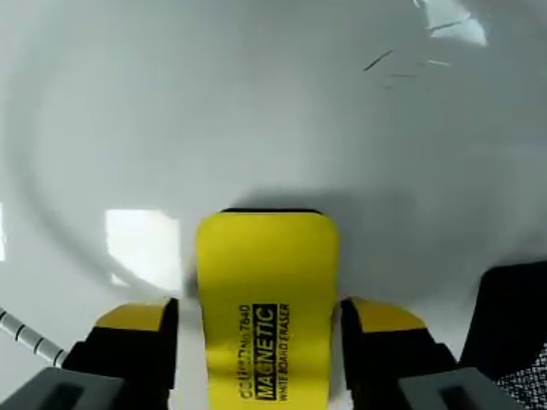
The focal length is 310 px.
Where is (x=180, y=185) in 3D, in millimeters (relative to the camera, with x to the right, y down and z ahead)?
(-40, -8, 129)

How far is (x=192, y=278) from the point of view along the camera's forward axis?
132 mm

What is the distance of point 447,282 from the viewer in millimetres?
132

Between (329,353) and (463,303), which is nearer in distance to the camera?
(329,353)

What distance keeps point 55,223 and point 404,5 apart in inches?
8.27

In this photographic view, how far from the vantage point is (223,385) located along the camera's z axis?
0.111 metres

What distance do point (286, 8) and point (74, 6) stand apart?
0.399 feet

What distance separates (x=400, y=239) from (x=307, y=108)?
0.071 m

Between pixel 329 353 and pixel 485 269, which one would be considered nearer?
pixel 329 353

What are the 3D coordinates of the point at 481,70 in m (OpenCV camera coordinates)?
(0.109, -0.066, 0.123)

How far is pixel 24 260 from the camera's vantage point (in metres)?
0.134

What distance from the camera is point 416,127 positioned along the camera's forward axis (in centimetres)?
12.6

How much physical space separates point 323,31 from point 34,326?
0.229 metres

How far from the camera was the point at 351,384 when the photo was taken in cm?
7.7

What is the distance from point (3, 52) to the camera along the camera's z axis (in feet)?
0.407

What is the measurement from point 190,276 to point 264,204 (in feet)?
0.151

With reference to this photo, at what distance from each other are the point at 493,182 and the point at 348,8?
0.111m

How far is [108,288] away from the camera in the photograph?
134mm

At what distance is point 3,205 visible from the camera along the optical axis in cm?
13.1

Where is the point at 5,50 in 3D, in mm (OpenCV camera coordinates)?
(-172, -92, 124)
